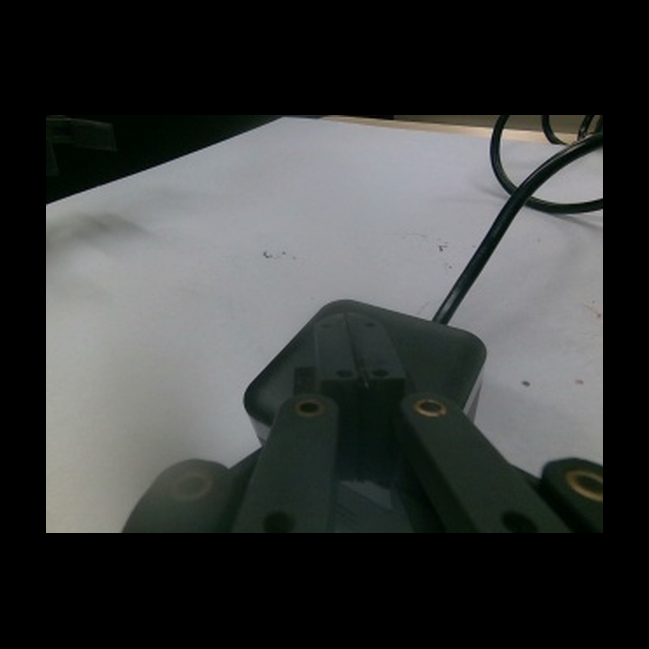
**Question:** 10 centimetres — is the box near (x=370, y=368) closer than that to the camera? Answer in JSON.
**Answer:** {"answer": true}

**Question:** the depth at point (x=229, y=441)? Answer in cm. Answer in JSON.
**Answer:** {"answer_cm": 17.3}

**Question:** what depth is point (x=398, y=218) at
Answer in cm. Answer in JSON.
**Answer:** {"answer_cm": 31.1}

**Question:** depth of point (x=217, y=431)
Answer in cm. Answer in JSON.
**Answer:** {"answer_cm": 17.8}

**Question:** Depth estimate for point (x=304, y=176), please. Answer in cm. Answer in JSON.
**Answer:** {"answer_cm": 41.4}

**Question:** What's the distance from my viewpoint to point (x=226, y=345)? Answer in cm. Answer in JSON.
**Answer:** {"answer_cm": 22.2}

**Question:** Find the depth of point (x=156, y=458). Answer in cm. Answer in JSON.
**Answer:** {"answer_cm": 17.1}

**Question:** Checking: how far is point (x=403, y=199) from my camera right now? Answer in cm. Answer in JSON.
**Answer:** {"answer_cm": 33.6}

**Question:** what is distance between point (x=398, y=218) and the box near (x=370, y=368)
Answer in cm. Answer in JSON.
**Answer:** {"answer_cm": 25.4}

